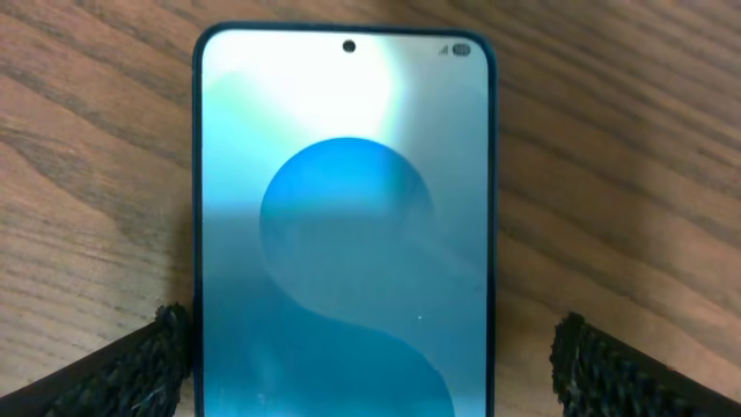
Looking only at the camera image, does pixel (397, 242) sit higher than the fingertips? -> Yes.
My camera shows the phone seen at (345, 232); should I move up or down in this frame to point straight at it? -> Up, in its own frame.
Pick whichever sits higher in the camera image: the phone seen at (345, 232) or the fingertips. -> The phone seen at (345, 232) is higher in the camera image.
